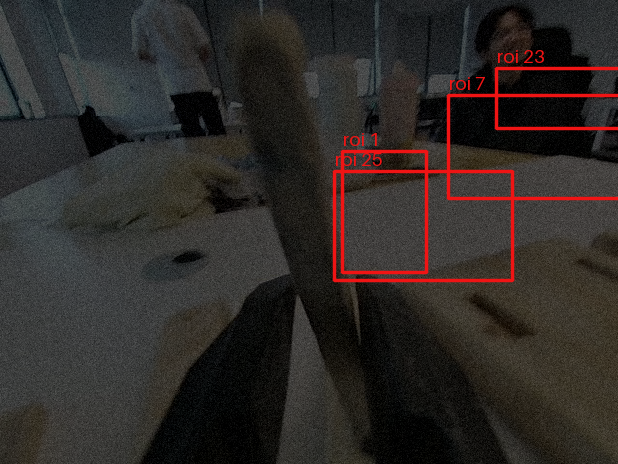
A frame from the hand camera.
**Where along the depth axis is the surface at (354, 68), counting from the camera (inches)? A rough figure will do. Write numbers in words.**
Twenty-two inches.

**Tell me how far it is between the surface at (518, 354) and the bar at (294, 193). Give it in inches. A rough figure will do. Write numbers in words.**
Five inches.

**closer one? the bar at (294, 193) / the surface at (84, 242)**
The bar at (294, 193).

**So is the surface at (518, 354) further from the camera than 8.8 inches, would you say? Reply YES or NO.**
NO.

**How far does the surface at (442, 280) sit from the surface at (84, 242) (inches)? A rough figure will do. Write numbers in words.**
Fifteen inches.

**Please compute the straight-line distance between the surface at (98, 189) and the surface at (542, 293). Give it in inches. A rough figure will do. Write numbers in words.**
Eighteen inches.

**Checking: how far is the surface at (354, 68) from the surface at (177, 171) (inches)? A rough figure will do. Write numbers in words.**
Sixteen inches.

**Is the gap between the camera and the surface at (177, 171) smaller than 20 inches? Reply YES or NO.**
YES.

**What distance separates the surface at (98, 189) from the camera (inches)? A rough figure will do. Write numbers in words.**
Fifteen inches.

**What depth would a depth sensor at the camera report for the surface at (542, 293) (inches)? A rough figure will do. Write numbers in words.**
Six inches.

